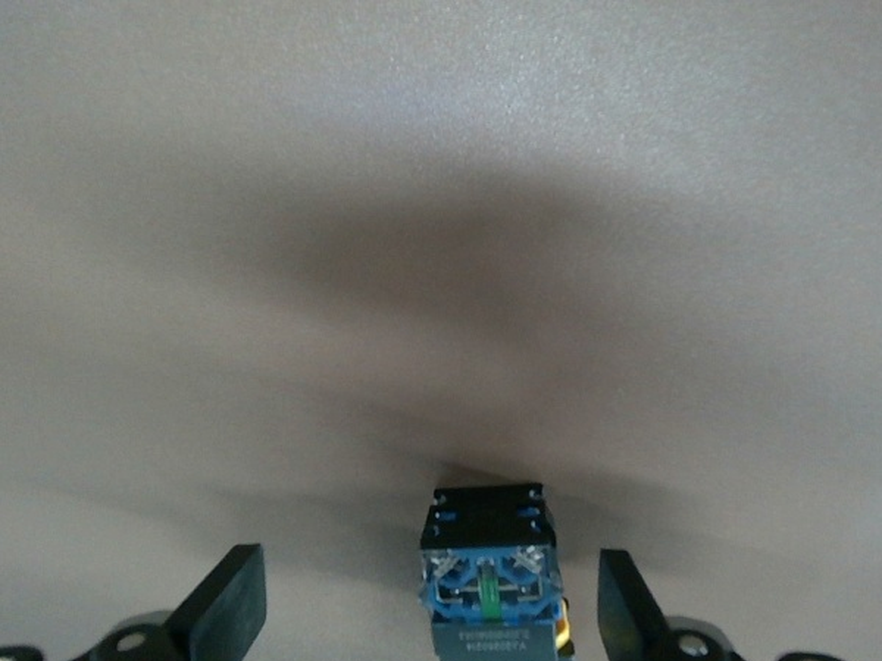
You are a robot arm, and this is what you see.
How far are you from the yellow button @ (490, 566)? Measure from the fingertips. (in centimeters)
2.8
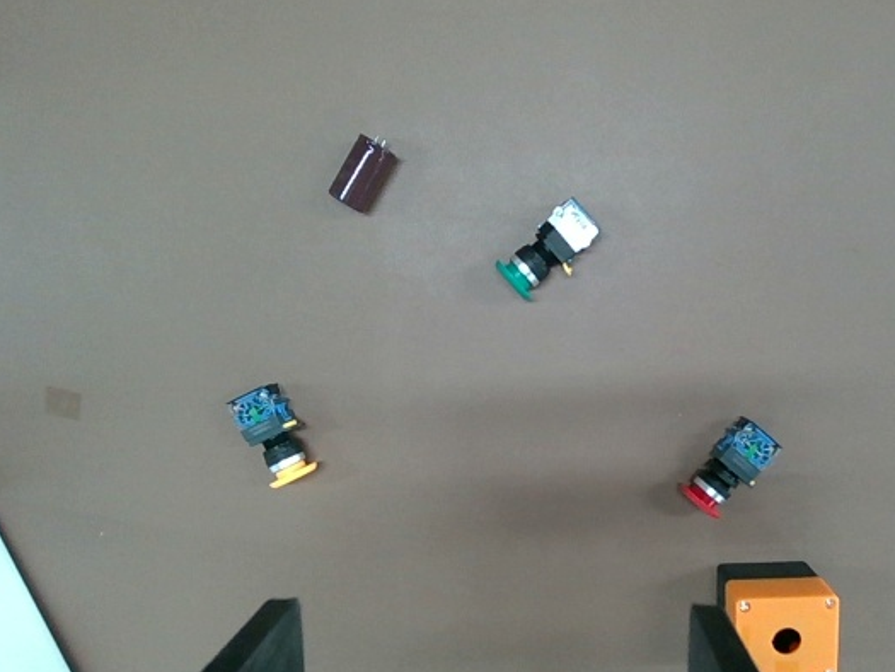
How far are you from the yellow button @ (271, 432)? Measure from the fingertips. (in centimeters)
40.5
